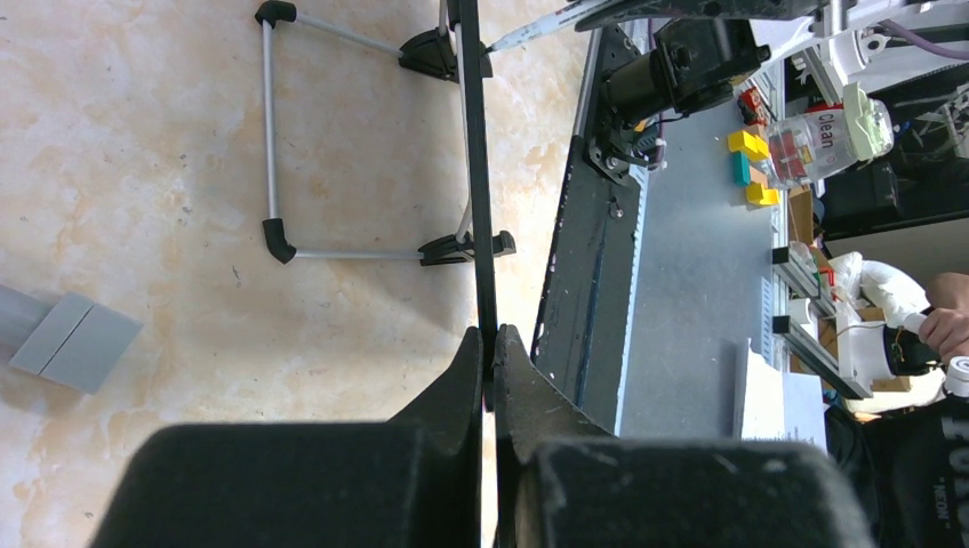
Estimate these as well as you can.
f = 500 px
Input: If I wanted my jaws lined up with the grey block at [79, 368], how far would I slide sideways?
Output: Left: 162 millimetres.
Input: how far to the marker from the fingertips
Output: 209 millimetres.
Input: what is distance of the grey block at [79, 368] to the camera
Output: 191 millimetres.
